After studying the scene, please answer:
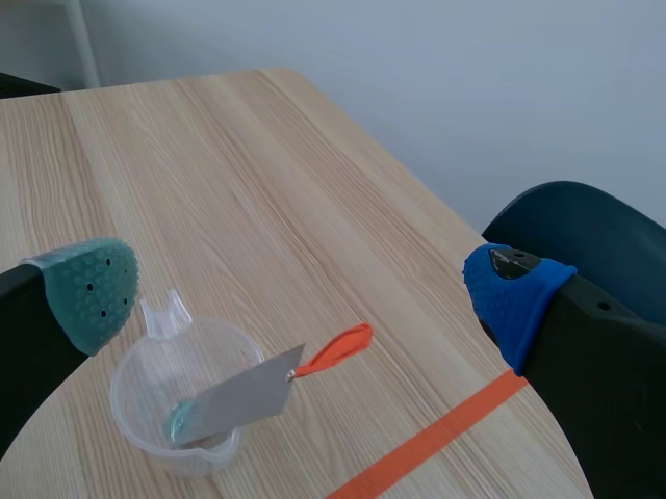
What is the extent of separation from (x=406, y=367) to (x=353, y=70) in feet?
2.708

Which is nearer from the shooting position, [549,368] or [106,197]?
[549,368]

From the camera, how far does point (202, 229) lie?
46.1 cm

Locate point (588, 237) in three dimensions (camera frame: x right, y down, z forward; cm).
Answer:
(31.7, -1.3, 51.4)

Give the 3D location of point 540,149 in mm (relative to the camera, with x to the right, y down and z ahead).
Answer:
(470, -230, 945)

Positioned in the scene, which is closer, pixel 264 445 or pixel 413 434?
pixel 264 445

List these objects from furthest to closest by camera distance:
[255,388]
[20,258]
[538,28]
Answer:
[538,28], [20,258], [255,388]

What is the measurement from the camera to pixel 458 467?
330 millimetres

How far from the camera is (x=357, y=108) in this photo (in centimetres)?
106.0

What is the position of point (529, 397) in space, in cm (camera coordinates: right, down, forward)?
(17.9, 14.2, 38.2)

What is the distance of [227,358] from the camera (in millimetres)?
305

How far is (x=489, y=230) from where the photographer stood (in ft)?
1.951

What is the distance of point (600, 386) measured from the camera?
2.92 inches

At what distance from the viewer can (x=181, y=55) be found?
3.759ft

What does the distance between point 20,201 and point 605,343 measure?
0.552 meters

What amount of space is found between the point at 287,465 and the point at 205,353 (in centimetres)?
10.7

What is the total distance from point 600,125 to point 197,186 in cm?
84.6

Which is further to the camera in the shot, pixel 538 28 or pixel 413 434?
pixel 538 28

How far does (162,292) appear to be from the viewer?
1.302 feet

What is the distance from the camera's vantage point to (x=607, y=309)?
7.8 cm

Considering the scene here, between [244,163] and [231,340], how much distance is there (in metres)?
0.322

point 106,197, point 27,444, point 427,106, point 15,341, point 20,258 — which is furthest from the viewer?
point 427,106

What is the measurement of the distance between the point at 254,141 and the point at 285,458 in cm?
43.0
